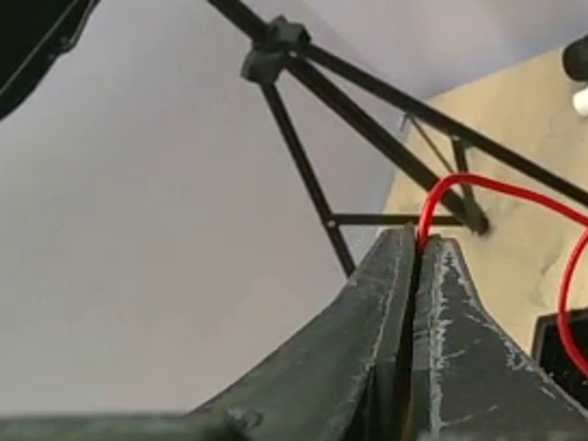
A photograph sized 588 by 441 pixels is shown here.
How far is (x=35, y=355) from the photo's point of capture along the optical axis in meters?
0.766

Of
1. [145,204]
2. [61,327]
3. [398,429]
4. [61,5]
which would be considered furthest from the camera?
[145,204]

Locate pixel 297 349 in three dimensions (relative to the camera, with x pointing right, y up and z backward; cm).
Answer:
(0.1, -1.4, -9.7)

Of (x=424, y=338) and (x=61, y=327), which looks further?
(x=61, y=327)

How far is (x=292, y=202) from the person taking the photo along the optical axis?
95.6 centimetres

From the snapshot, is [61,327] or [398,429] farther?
[61,327]

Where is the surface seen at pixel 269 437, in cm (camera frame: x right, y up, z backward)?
(-0.2, -1.6, -6.9)

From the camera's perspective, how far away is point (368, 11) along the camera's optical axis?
1011mm

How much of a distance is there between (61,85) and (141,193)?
0.124 meters

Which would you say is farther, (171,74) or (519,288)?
(171,74)

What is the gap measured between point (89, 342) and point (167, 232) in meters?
0.125

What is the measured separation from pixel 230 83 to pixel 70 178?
0.696ft

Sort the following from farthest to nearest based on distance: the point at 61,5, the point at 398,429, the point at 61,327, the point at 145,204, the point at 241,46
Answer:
1. the point at 241,46
2. the point at 145,204
3. the point at 61,327
4. the point at 61,5
5. the point at 398,429

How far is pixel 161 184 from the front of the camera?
866 millimetres

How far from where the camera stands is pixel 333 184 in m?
0.979

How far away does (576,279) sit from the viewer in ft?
2.288

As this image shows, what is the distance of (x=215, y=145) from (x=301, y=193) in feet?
0.380

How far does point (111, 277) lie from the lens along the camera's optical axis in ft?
2.683

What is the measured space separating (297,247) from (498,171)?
23.5 cm

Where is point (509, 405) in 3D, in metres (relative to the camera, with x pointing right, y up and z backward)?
(0.019, -0.017, -0.076)

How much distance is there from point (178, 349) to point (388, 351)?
0.761 meters

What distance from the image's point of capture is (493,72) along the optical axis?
975mm

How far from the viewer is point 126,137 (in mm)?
854
